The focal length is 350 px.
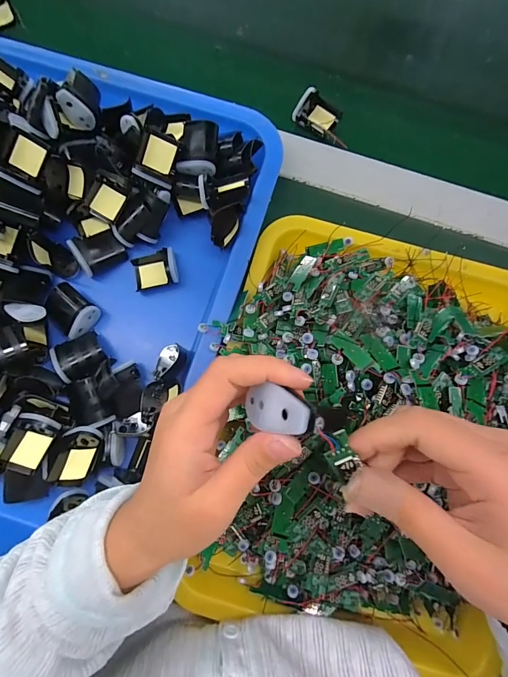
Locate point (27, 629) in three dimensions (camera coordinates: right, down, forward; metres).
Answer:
(-0.125, 0.161, 0.194)

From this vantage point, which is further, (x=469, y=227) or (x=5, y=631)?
(x=469, y=227)

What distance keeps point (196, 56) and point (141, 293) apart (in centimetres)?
29.6

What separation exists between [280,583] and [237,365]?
0.225 meters

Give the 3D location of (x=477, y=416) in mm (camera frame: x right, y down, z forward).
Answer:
(154, 54, 241)

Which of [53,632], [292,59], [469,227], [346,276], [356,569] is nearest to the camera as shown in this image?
[53,632]

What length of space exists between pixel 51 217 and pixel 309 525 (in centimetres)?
34.1

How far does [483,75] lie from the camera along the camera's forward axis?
1.316ft

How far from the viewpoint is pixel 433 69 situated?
403mm

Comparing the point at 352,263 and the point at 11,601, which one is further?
the point at 352,263

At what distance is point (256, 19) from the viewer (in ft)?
1.328

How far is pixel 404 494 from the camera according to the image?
149 mm

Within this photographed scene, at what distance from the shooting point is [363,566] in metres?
0.247

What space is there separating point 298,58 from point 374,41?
0.308 feet

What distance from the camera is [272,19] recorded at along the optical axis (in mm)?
402

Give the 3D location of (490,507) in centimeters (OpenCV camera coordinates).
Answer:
(9.0, 6.4, 13.3)

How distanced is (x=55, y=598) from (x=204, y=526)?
0.338 ft

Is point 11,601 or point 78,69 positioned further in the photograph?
point 78,69

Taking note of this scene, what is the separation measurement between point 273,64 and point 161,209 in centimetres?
23.8

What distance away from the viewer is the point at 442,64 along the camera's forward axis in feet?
1.318

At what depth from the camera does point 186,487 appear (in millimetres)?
154

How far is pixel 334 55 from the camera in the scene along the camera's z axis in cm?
39.7

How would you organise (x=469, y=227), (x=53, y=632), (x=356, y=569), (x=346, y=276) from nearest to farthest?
(x=53, y=632) < (x=356, y=569) < (x=346, y=276) < (x=469, y=227)
